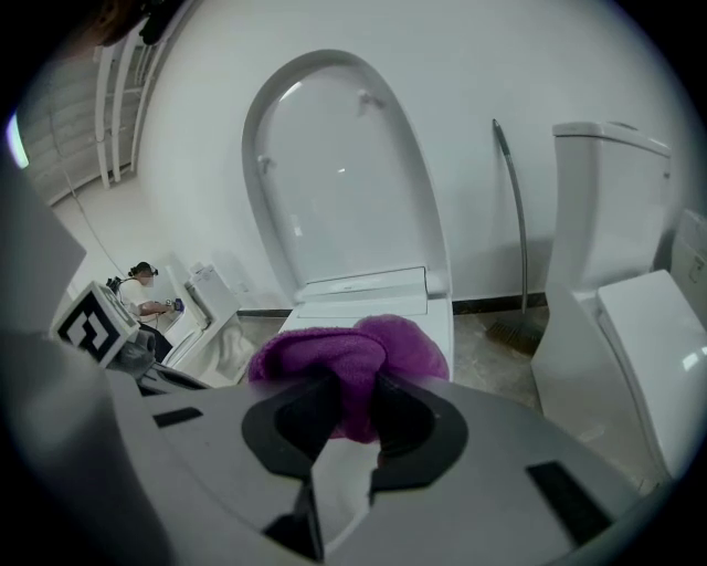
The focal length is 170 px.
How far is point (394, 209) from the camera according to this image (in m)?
0.291

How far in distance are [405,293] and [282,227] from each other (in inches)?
13.40

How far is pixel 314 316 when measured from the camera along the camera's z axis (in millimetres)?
387

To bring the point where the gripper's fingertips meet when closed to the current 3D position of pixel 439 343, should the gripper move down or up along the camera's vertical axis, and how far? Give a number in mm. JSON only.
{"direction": "down", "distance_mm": 35}

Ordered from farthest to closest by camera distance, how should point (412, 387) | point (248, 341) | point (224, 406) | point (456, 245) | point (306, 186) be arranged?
point (248, 341) → point (456, 245) → point (306, 186) → point (412, 387) → point (224, 406)

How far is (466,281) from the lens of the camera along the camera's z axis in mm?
650

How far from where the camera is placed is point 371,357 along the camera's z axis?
0.087 meters

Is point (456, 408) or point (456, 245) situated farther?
point (456, 245)

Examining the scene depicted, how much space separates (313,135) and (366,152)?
0.120 m

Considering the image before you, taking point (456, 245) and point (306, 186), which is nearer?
point (306, 186)

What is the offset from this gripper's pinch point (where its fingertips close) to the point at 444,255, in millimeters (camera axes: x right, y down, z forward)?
(154, -100, 150)

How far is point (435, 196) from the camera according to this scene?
0.699 ft

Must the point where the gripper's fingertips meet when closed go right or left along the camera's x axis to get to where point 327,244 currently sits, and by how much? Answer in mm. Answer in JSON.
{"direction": "left", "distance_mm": 60}

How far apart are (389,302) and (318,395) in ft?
0.876

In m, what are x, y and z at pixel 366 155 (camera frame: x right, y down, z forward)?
(0.018, -0.234, 0.258)

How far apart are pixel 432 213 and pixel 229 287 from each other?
1891mm

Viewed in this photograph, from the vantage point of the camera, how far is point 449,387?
0.220 feet

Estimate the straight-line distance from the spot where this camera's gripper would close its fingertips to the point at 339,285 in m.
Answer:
0.285

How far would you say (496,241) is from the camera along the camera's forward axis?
51.1cm

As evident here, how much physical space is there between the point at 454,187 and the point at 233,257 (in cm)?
146.5

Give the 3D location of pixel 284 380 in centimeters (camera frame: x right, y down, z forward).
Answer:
(-3.7, 5.0, 7.6)

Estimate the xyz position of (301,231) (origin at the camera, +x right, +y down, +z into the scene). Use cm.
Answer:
(-13.4, -12.7, 38.3)

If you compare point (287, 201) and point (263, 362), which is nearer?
point (263, 362)

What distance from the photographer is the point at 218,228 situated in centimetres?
100.8

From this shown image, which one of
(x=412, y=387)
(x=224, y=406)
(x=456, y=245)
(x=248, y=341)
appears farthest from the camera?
(x=248, y=341)

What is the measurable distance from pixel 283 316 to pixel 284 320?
34mm

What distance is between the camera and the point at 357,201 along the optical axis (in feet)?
1.010
